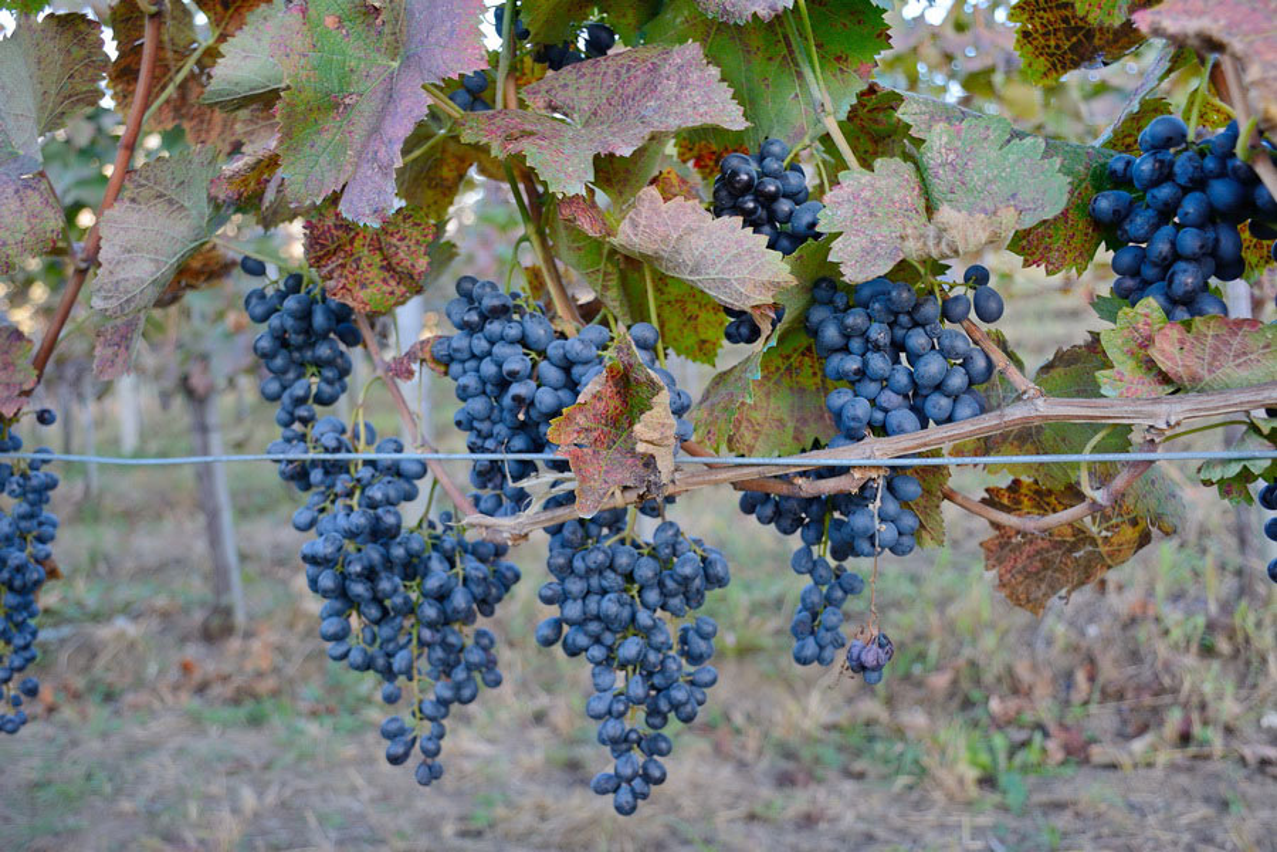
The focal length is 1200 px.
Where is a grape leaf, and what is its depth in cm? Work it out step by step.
Location: (606, 112)
Edges: (467, 141), (725, 84)
Size in pixels = √((725 − 467)² + (141 − 84)²) = 264 px
Real size ≈ 10.9 cm
Distance from the camera = focal length × real size / size in pixels = 1200 × 10.9 / 264 = 49.5 cm
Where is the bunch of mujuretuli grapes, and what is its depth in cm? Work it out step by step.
Location: (369, 531)
Edges: (250, 259), (441, 774)
Size in pixels = √((441 − 250)² + (774 − 259)²) = 549 px
Real size ≈ 27.6 cm
Distance from the camera = focal length × real size / size in pixels = 1200 × 27.6 / 549 = 60.3 cm
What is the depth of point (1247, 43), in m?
0.377
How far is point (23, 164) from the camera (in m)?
0.592
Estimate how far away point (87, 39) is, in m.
0.615
